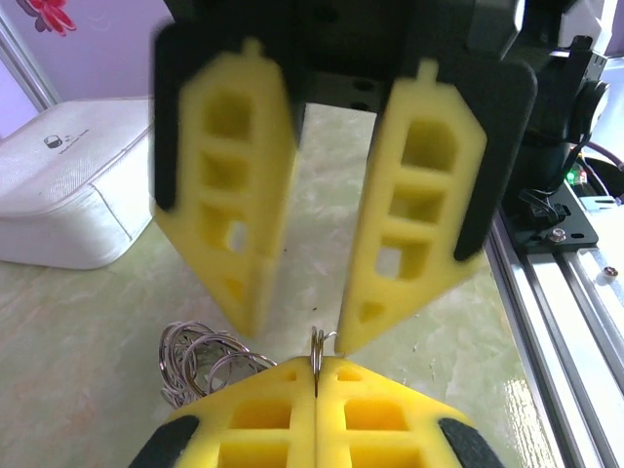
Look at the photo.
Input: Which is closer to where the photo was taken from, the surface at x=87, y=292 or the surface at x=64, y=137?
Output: The surface at x=87, y=292
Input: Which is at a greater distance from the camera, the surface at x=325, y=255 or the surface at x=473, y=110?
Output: The surface at x=325, y=255
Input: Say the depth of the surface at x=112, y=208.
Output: 42 centimeters
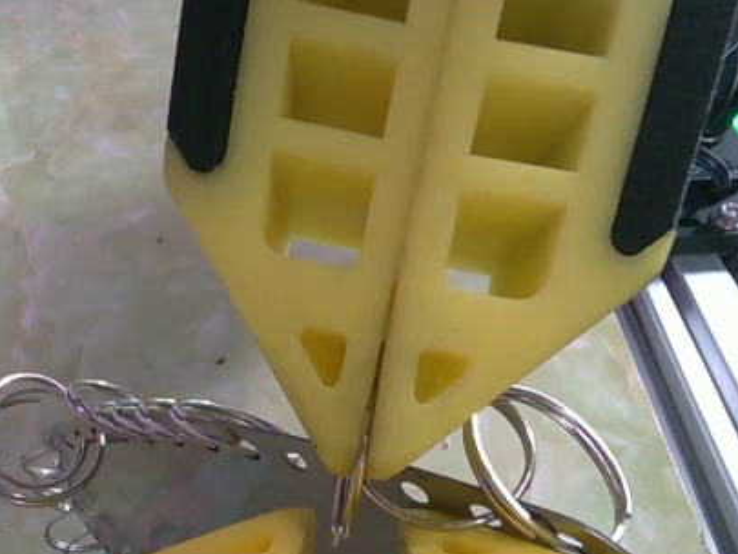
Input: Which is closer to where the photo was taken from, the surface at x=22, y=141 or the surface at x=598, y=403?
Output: The surface at x=598, y=403
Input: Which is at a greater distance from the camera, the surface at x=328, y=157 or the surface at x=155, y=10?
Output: The surface at x=155, y=10
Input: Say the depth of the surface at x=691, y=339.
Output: 29 centimeters
